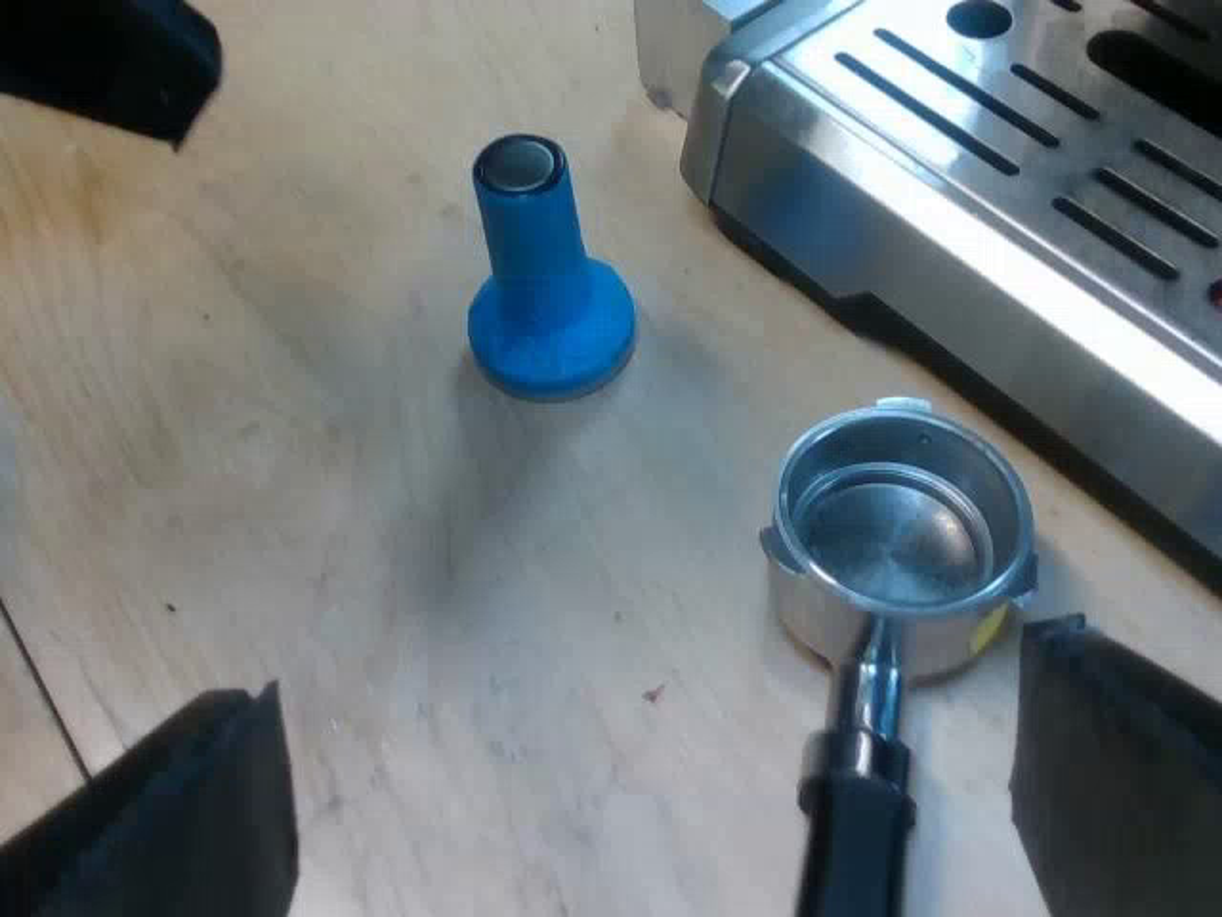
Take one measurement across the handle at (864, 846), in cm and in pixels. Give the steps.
True size ≈ 2.0 cm
Edge pixels: (807, 843), (903, 848)
Size in pixels = √((903 − 807)² + (848 − 843)²) = 96 px
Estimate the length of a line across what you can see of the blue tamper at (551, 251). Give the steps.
True size ≈ 7.4 cm
Edge pixels: (551, 142), (551, 398)
Size in pixels = 398 − 142 = 256 px
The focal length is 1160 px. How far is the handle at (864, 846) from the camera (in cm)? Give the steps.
Depth = focal length × true size ÷ size in pixels = 1160 × 2.0 ÷ 96 = 24.2 cm
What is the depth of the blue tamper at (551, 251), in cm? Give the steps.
Depth = focal length × true size ÷ size in pixels = 1160 × 7.4 ÷ 256 = 33.5 cm
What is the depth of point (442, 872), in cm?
27.4
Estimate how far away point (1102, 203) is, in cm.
29.6
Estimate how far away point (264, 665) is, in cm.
30.9
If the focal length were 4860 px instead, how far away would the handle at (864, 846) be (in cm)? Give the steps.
Depth = focal length × true size ÷ size in pixels = 4860 × 2.0 ÷ 96 = 101.2 cm
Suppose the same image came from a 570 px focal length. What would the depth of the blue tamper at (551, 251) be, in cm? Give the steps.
Depth = focal length × true size ÷ size in pixels = 570 × 7.4 ÷ 256 = 16.5 cm
